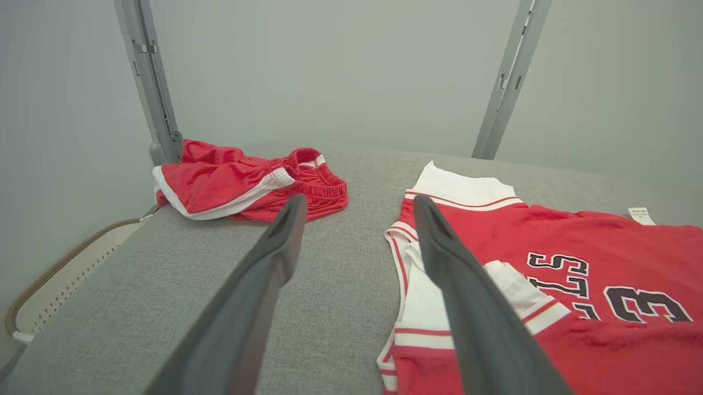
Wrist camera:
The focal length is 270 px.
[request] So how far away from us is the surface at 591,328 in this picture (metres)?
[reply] That's 0.213 m.
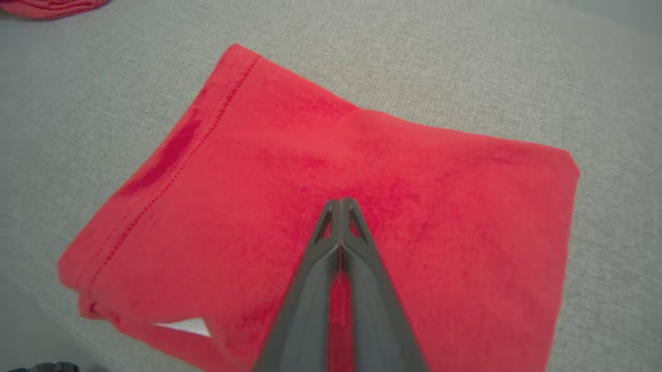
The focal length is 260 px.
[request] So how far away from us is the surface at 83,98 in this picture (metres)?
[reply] That's 0.196 m.
